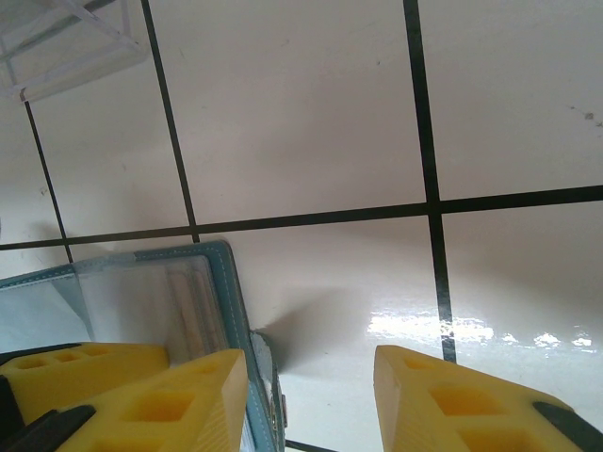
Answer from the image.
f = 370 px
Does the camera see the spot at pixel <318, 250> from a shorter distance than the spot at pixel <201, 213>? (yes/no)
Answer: yes
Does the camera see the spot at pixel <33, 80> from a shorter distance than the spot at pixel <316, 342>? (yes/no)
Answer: no
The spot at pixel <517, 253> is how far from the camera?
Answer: 10.6 cm
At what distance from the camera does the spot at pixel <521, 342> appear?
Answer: 11.1 cm
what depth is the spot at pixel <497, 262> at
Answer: 10.9 cm
